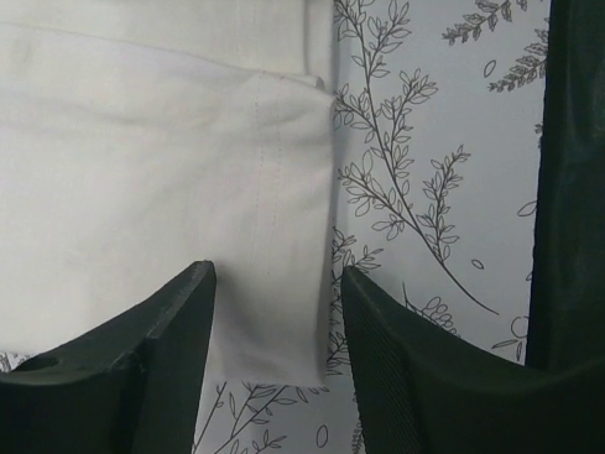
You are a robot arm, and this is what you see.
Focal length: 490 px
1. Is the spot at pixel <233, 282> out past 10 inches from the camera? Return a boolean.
false
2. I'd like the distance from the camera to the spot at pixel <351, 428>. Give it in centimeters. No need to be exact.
16 centimeters
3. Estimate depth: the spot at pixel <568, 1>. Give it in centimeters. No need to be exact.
14 centimeters
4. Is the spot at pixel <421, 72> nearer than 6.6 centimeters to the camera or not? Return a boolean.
false
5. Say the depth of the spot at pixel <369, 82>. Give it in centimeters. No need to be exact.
15 centimeters
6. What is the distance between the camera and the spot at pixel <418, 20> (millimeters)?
142 millimeters
